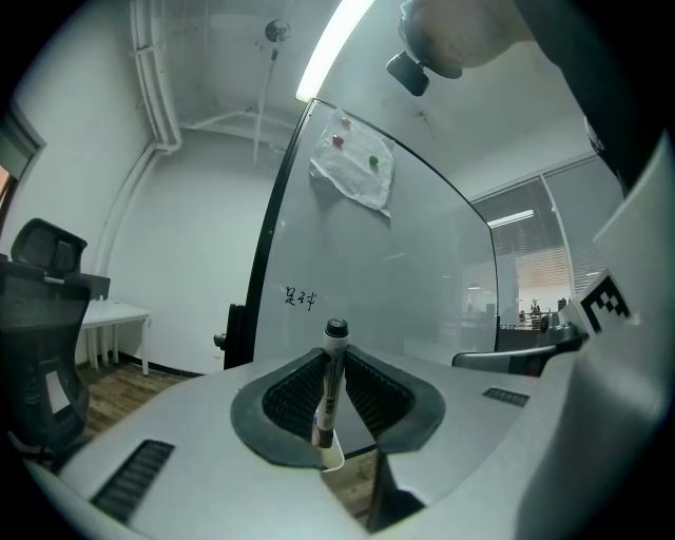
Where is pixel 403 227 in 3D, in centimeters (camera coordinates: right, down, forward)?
(16.5, -10.6, 36.1)

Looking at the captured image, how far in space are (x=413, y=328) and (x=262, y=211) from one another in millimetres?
2143

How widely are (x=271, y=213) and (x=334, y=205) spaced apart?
118 millimetres

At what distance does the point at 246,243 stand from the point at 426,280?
76.42 inches

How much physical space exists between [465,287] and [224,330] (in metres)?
2.09

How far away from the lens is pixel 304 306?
0.783 feet

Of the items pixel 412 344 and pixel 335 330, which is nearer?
pixel 335 330

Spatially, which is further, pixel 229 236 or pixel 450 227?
pixel 229 236

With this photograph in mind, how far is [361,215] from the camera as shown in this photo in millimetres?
310

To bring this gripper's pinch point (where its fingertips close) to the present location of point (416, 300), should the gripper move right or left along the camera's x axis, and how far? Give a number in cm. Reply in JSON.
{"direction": "right", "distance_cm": 18.1}

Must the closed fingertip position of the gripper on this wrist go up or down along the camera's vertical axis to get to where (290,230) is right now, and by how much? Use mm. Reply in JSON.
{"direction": "up", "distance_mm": 118}

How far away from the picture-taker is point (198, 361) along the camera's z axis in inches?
51.26

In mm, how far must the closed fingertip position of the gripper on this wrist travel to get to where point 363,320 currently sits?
179

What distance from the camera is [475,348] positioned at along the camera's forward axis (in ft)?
1.61

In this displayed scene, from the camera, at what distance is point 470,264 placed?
0.53m

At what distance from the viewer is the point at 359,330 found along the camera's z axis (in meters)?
0.27

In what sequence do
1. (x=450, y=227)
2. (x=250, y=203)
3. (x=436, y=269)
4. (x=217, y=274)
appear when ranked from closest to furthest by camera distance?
(x=436, y=269), (x=450, y=227), (x=217, y=274), (x=250, y=203)

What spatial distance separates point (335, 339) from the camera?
0.10 m

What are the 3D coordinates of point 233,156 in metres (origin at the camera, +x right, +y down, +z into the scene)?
(-1.473, -1.656, 1.766)

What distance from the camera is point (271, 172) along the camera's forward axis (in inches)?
79.54

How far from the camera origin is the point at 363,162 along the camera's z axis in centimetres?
33.9

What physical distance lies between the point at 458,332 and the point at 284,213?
601 mm

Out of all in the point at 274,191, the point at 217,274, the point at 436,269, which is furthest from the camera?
the point at 217,274

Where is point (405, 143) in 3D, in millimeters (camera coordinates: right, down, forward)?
(1129, -2058, 2042)

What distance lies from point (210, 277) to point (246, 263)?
44.6 cm

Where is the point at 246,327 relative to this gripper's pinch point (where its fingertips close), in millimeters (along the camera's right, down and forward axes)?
(-132, 25, 86)

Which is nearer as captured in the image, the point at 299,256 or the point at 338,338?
the point at 338,338
